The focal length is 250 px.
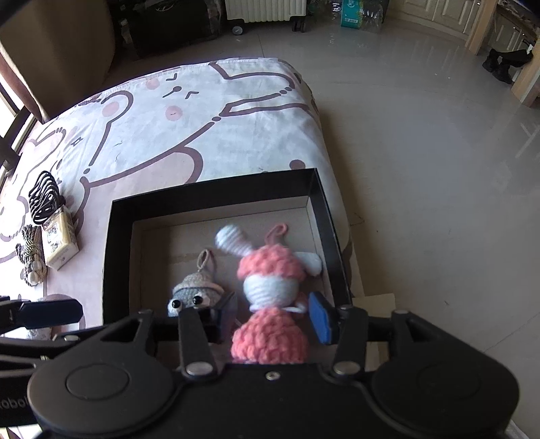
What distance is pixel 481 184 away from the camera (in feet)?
1.665

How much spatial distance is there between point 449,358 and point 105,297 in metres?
0.228

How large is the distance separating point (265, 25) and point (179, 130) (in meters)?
0.994

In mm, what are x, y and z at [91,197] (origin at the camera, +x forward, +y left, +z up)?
(296, 270, 55)

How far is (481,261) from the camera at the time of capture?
0.422 metres

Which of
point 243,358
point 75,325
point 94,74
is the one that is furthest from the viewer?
point 94,74

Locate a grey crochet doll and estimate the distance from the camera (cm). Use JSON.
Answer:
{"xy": [194, 293], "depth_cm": 19.2}

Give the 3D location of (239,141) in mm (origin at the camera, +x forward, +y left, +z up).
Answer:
(323, 47, 125)

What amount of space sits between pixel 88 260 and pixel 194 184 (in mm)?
189

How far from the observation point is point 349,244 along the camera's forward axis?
285 millimetres

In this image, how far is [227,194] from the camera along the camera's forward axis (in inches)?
9.29

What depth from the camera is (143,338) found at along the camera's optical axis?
0.217ft

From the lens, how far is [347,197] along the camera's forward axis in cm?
49.0

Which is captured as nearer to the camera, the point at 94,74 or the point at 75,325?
the point at 75,325

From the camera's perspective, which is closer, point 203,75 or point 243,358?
point 243,358

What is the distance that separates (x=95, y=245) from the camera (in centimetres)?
26.5

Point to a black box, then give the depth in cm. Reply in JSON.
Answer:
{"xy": [216, 199], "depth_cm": 24.0}

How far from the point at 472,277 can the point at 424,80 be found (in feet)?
2.506

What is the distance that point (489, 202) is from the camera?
48.5 cm
